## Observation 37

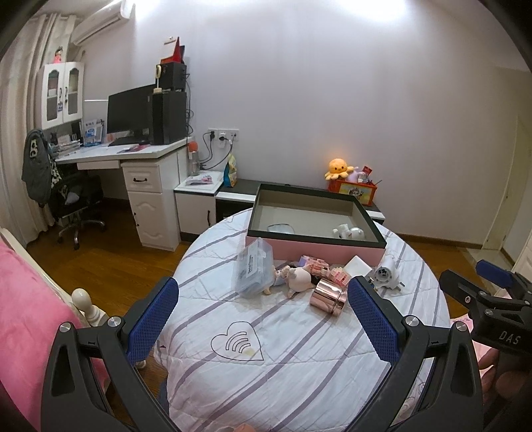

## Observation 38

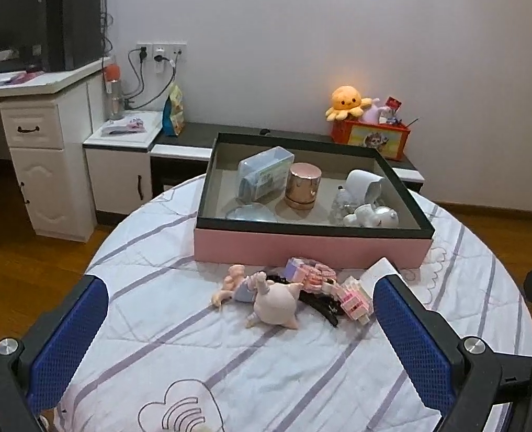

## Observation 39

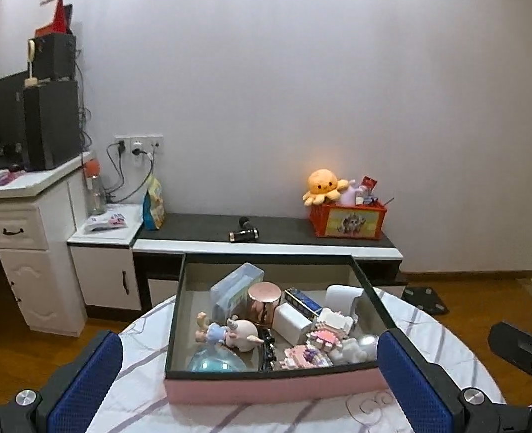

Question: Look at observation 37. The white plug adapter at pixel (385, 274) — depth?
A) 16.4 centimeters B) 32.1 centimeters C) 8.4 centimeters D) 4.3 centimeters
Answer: B

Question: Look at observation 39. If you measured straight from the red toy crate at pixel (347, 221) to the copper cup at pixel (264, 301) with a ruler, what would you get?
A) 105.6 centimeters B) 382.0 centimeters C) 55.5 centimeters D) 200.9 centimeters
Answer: A

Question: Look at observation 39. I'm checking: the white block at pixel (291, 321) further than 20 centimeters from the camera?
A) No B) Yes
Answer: B

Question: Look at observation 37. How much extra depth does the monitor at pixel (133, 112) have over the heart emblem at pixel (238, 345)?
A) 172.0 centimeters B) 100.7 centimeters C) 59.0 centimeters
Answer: B

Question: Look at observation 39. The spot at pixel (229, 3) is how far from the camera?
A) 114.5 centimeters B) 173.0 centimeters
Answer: A

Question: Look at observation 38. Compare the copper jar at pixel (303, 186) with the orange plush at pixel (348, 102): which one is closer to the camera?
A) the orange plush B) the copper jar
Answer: B

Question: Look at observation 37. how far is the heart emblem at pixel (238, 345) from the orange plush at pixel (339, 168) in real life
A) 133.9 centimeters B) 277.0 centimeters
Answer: A

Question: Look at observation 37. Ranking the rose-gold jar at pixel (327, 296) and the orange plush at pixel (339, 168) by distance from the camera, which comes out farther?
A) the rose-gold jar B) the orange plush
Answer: B

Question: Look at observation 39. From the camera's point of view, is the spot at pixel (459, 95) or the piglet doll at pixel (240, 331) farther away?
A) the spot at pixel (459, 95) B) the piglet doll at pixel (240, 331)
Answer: A

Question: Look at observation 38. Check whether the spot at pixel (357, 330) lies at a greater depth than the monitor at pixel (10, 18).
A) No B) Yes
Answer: A

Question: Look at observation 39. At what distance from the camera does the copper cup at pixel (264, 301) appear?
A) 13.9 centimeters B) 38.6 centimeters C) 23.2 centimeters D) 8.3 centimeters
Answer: B

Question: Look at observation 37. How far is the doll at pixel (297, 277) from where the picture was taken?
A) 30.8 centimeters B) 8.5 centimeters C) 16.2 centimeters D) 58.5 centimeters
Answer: A

